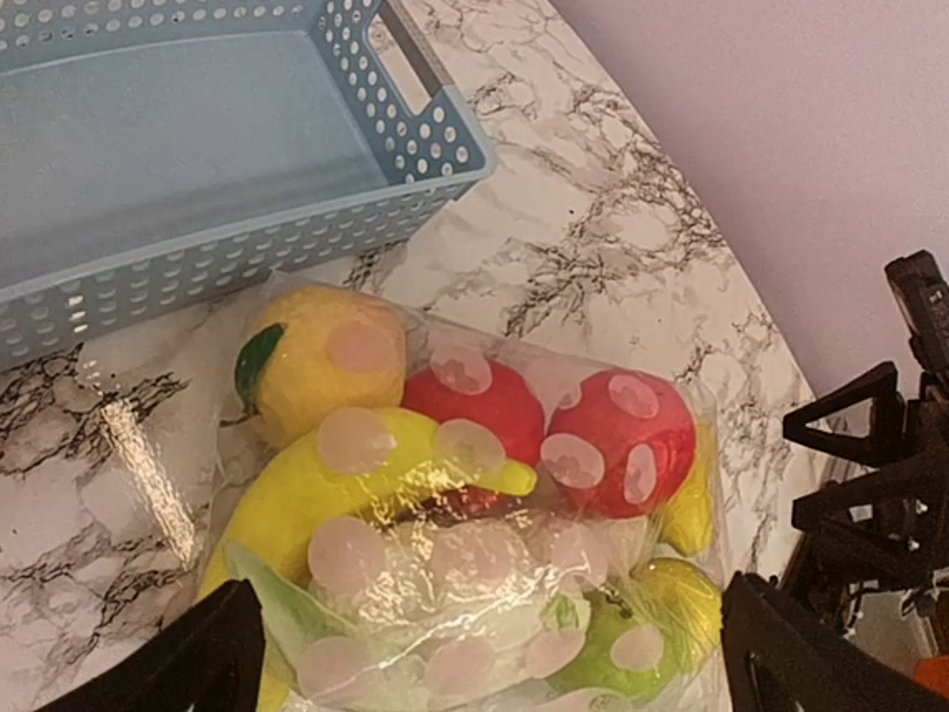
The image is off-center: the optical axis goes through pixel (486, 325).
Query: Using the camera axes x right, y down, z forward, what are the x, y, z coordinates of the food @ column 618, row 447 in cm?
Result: (5.4, 5.0, 22.2)
